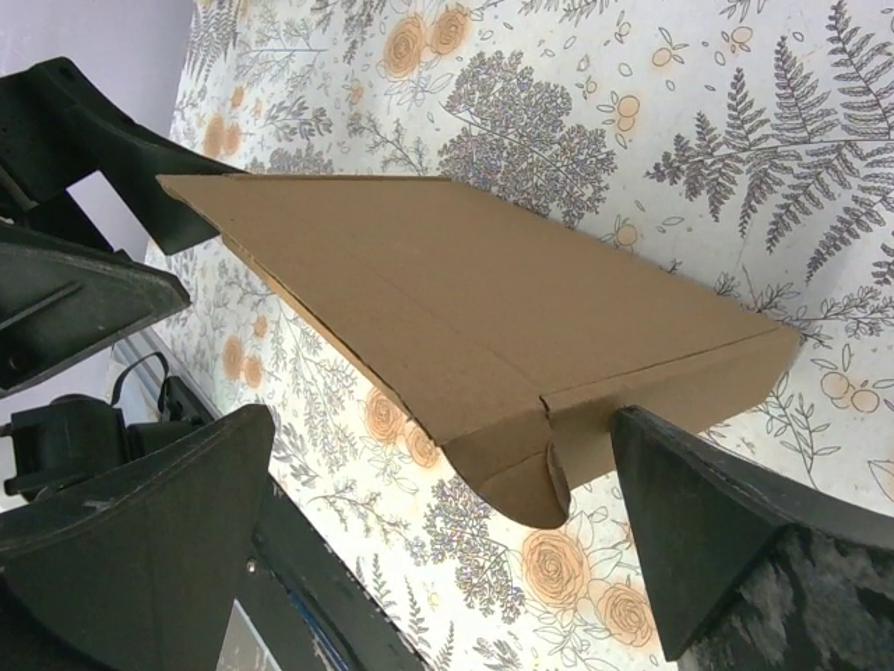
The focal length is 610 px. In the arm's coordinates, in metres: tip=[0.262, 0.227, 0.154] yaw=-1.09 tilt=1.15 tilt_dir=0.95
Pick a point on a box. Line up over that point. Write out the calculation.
Box: at (518, 332)
Spot straight below the gripper: (694, 404)
Gap right in the picture ~ -0.001 m
Gap up in the picture ~ 0.023 m
Picture right, in the arm's axes = (cos(yaw), sin(yaw)) = (cos(-1.09), sin(-1.09)) = (0.462, -0.887)
Picture up, in the arm's axes = (-sin(yaw), cos(yaw)) = (0.887, 0.462)
Move = gap right * picture right + gap up * picture up = -0.001 * (0.462, -0.887) + 0.023 * (0.887, 0.462) = (0.020, 0.012) m
Goal = tip + move = (0.262, 0.227) + (0.020, 0.012) = (0.282, 0.239) m
Length of the move = sqrt(0.020**2 + 0.012**2) = 0.023 m
Lined up already (within 0.02 m)? 0.023 >= 0.02, so no
